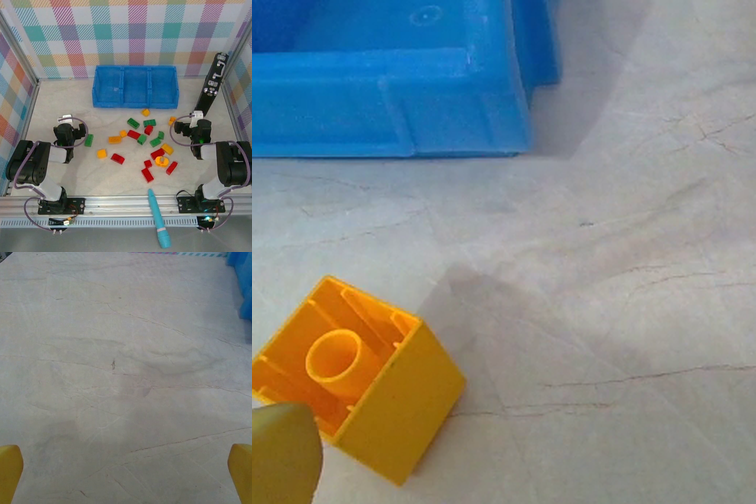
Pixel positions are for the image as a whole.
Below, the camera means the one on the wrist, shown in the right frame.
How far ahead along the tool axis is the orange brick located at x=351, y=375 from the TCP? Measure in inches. 1.3 inches
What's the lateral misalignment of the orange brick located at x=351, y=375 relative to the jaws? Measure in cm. 5.6 centimetres to the left
